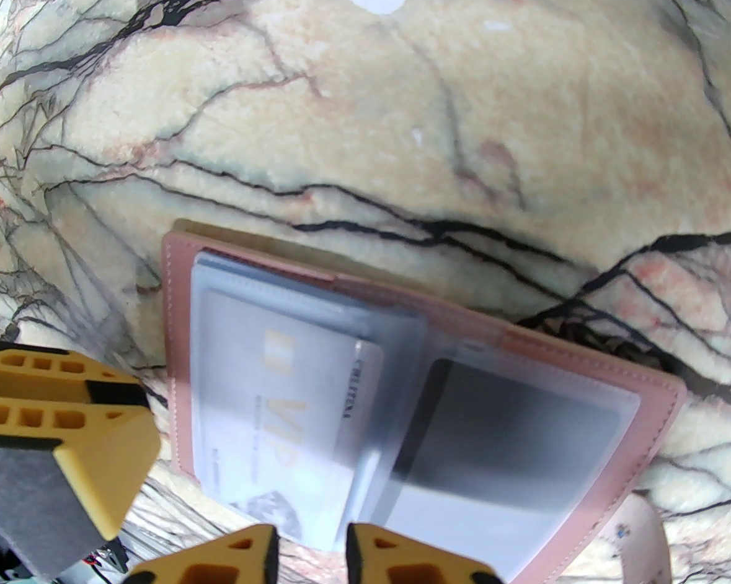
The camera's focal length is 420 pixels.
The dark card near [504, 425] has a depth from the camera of 96 millimeters.
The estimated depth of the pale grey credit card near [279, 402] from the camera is 111 millimeters.
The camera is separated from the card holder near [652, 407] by 84 millimeters.
